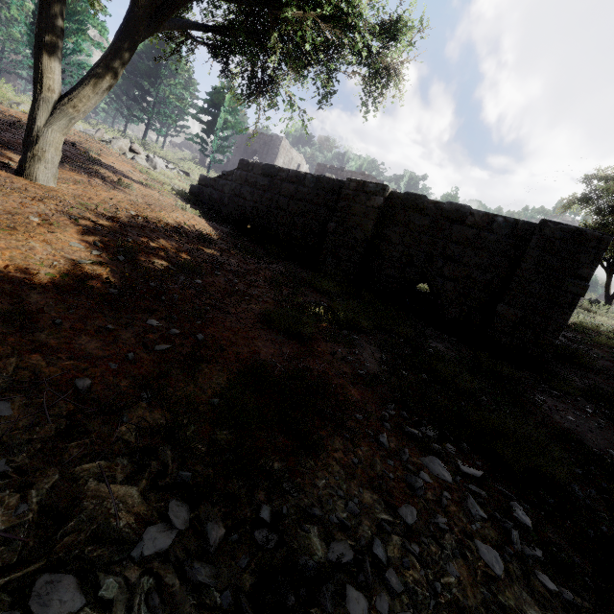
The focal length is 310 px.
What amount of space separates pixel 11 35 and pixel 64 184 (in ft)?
122

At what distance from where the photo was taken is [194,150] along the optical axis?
214 feet

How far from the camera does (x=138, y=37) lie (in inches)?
218

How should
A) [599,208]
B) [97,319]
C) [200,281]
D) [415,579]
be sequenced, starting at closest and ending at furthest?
[415,579] → [97,319] → [200,281] → [599,208]

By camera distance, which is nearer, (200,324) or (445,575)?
(445,575)

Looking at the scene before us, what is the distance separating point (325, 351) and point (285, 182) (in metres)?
7.94

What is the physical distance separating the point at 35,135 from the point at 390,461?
733 centimetres

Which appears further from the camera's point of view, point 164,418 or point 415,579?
point 164,418

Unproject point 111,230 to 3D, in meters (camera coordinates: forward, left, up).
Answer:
(4.99, 3.17, 1.24)

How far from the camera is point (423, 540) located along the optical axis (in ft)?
6.77

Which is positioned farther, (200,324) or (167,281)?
(167,281)

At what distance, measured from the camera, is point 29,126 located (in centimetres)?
523

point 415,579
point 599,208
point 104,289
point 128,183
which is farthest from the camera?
point 599,208

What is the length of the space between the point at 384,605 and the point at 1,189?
6.58m

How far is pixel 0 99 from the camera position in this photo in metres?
11.8

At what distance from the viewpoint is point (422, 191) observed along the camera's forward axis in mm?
67125

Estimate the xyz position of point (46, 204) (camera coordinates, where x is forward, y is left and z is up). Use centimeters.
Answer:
(460, 390, 153)

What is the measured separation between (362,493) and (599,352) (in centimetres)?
1050

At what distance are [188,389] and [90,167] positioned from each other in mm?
8269

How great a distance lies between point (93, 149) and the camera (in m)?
9.95

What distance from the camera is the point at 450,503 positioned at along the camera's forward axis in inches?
97.9

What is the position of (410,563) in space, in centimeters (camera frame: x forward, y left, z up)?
(189, -64, -158)

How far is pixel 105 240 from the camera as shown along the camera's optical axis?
15.1 feet
